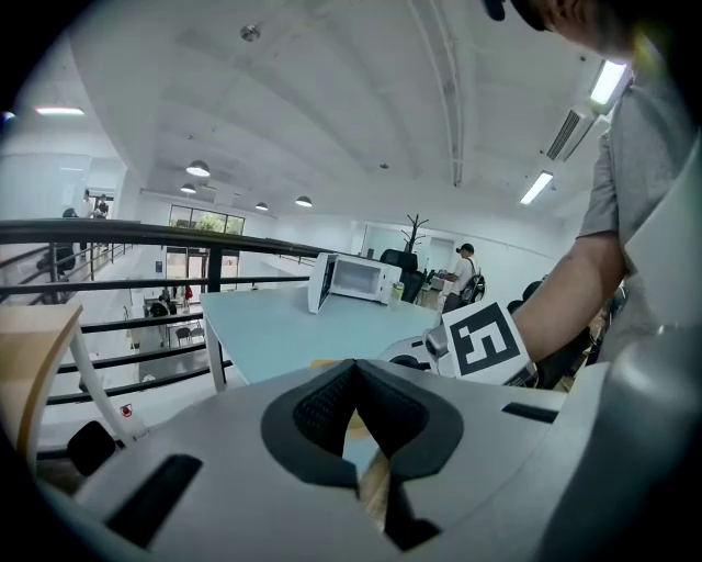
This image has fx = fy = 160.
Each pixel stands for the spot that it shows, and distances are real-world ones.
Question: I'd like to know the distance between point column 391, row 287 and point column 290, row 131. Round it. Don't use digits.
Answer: One hundred seventy-two inches.

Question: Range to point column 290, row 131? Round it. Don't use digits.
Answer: One hundred seventeen inches.

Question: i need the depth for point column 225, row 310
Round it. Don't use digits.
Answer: Twenty inches.

